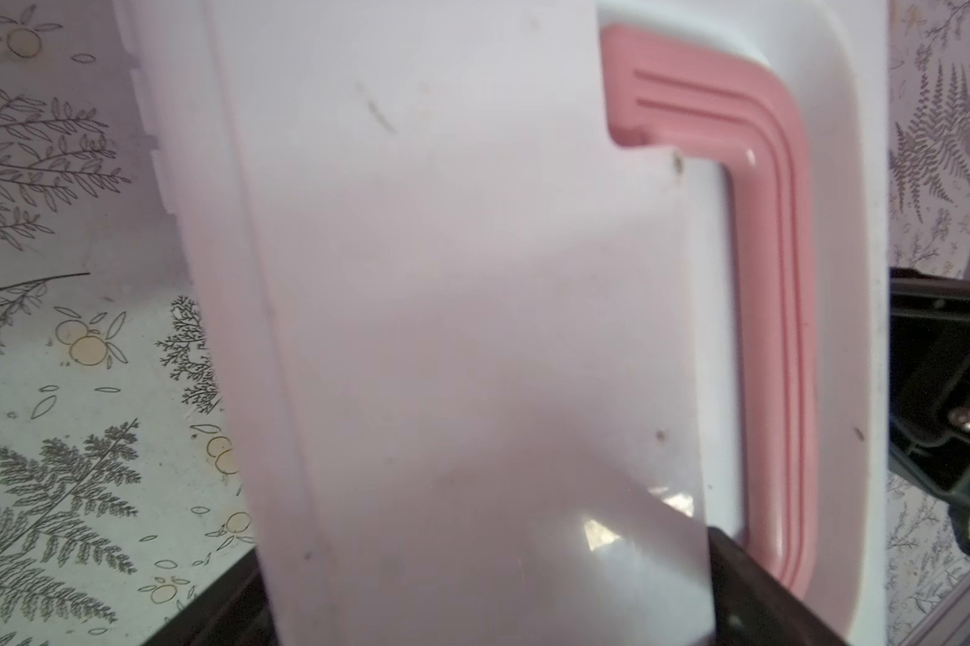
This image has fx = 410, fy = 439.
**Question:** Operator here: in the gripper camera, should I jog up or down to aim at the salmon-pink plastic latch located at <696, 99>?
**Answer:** Up.

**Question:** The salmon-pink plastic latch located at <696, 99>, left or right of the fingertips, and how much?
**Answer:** 36 mm right.

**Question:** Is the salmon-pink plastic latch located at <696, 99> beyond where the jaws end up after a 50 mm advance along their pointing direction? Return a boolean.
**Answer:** False

